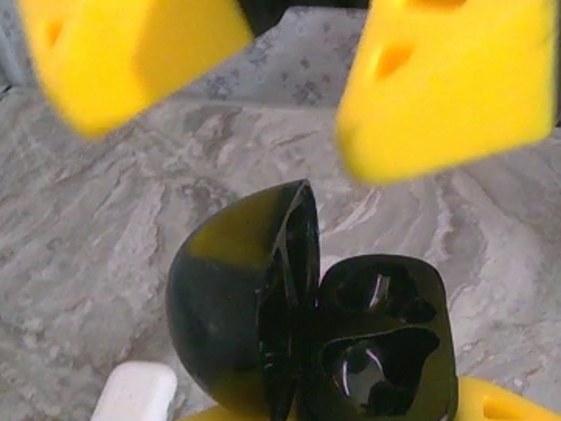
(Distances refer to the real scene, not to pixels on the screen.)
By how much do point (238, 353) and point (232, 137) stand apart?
58.5cm

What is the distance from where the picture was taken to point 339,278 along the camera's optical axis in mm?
99

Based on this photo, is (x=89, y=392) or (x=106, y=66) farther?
(x=89, y=392)

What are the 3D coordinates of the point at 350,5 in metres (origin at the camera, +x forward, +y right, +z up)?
(0.167, 0.019, 0.057)

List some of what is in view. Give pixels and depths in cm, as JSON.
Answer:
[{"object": "black charging case", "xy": [375, 415], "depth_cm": 7.1}]

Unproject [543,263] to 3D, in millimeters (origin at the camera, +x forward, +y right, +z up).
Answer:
(463, 208, -42)

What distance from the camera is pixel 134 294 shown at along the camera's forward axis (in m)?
0.49

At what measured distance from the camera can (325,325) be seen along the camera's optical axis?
87 millimetres

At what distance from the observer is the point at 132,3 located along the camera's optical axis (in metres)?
0.13

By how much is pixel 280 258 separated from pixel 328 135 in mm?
557

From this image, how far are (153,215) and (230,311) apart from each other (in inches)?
19.85

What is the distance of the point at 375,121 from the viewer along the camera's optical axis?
84 mm

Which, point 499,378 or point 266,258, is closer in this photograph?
point 266,258

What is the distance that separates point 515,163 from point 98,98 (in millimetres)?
508

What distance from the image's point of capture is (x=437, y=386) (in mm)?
74

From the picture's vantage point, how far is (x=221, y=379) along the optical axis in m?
0.07

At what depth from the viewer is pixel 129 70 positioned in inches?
5.15

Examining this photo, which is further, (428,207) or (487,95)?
(428,207)
